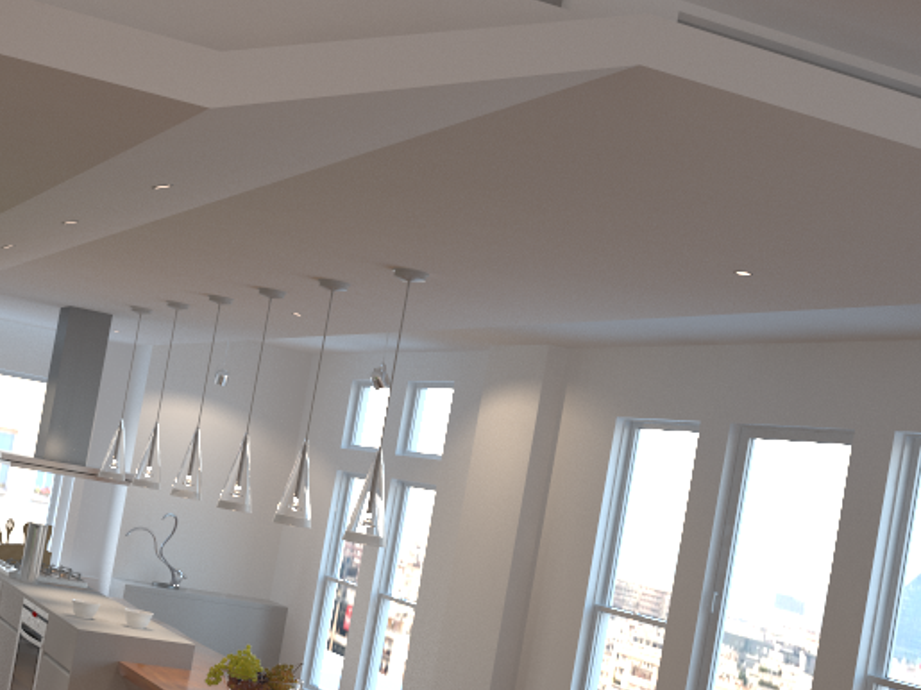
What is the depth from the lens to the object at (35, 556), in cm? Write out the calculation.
Edge pixels: (38, 523), (30, 582)
Physical size across the line of sight ≈ 35.6 cm
Size in the image = √((38 - 30)² + (582 - 523)²) = 60 px
Focal length ≈ 1590 px
Distance from the camera = focal length × physical size / size in the image = 1590 × 35.6 / 60 = 943.4 cm
